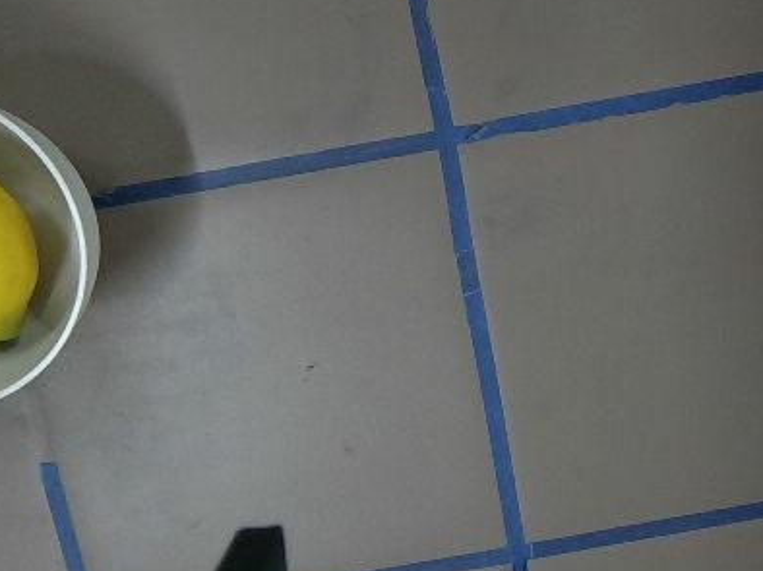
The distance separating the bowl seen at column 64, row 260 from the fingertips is 15.3 inches.
